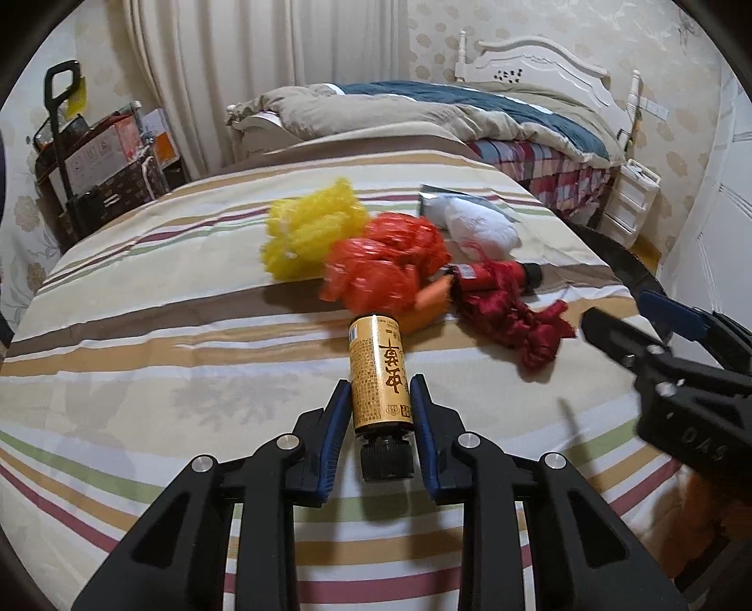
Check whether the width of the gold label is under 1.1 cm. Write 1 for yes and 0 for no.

0

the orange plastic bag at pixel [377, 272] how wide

4.6 cm

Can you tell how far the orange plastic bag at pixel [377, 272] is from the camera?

13.9 cm

